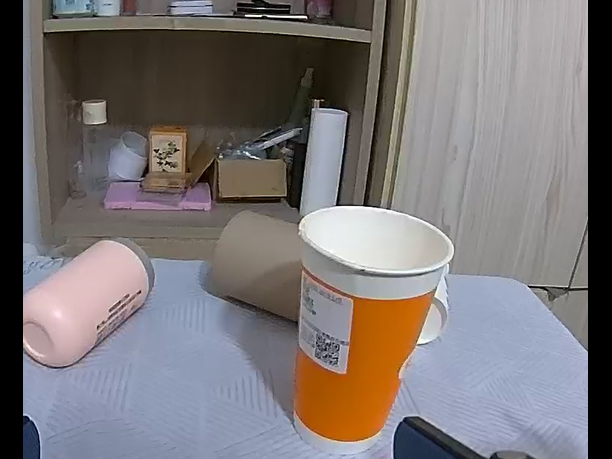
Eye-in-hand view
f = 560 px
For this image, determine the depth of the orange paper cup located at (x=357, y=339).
~28.2 cm.
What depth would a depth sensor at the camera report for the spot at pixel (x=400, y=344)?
~29.0 cm.
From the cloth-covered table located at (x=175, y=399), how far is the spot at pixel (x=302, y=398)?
~9.0 cm.
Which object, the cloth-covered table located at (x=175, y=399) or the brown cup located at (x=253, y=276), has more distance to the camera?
The brown cup.
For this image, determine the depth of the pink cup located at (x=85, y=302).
~35.5 cm.
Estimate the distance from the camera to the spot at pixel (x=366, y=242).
~32.9 cm.
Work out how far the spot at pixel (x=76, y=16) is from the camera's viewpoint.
~68.6 cm.
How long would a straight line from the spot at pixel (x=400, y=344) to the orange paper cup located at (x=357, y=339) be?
~2.6 cm.
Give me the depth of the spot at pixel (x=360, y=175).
~85.2 cm.
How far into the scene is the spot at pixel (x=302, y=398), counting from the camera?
~31.9 cm.
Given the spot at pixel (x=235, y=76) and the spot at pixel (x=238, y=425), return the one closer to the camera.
The spot at pixel (x=238, y=425).
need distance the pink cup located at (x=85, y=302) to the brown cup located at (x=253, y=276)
~13.7 cm.
